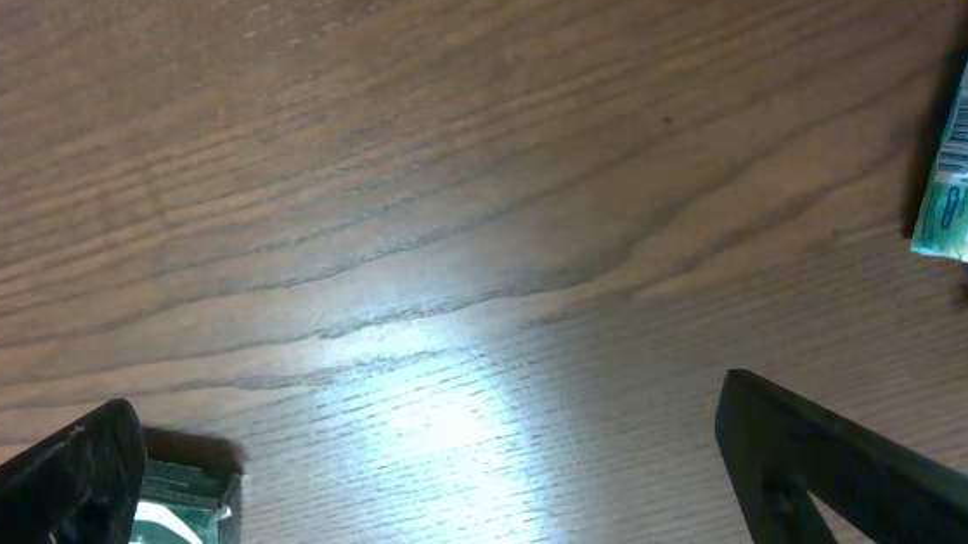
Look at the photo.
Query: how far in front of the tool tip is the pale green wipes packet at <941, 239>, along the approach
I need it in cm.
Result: 11 cm
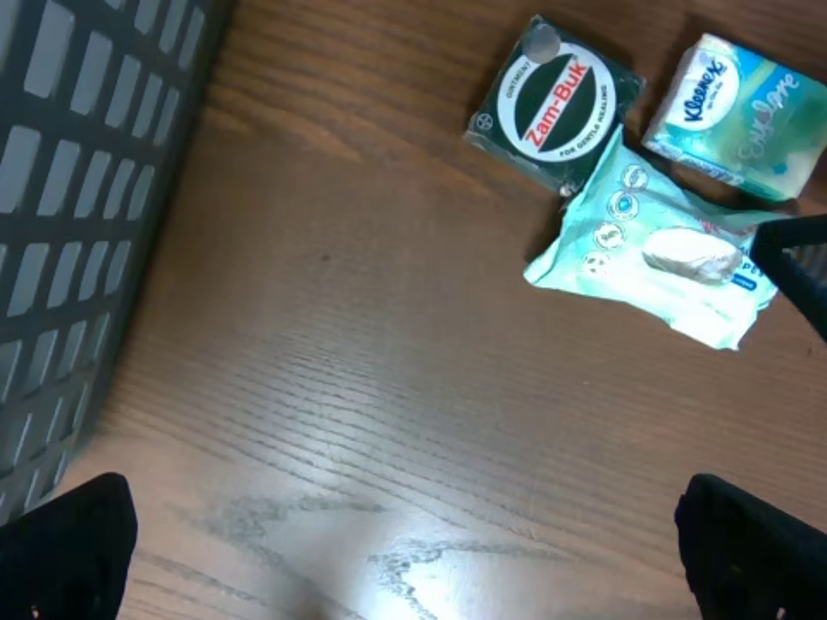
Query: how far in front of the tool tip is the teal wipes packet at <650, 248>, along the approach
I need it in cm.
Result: 19 cm
